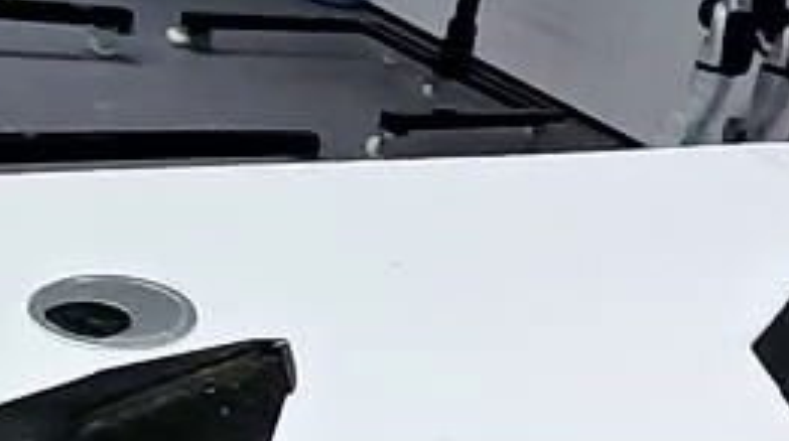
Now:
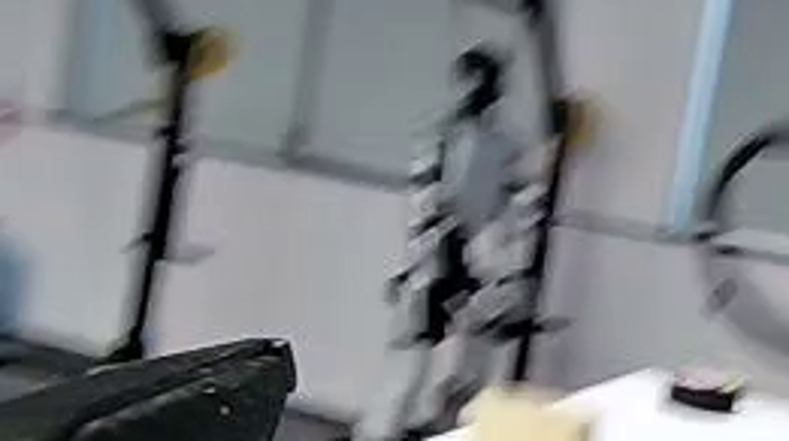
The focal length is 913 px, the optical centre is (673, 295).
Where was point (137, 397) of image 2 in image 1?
on the gripper
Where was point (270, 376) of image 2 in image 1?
on the gripper
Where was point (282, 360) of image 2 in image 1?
on the gripper
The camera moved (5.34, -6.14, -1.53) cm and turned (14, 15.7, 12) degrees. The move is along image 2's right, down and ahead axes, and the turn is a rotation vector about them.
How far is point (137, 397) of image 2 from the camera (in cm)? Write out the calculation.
Match in image 1: it moves with the camera, so can't triangulate
Depth ≈ 7.2 cm
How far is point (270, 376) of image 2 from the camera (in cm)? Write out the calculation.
Match in image 1: it moves with the camera, so can't triangulate
Depth ≈ 9.3 cm
